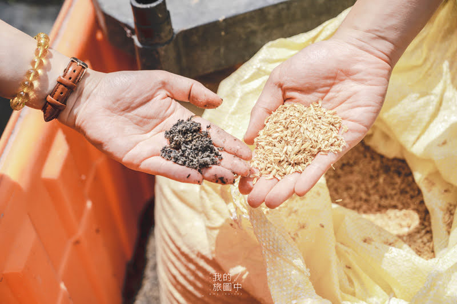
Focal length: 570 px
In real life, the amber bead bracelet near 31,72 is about 6.5 centimeters long.
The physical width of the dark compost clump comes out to 5.0 centimeters.
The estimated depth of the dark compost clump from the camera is 45.7 centimeters.
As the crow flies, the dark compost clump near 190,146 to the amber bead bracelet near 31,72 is 14.3 centimeters.
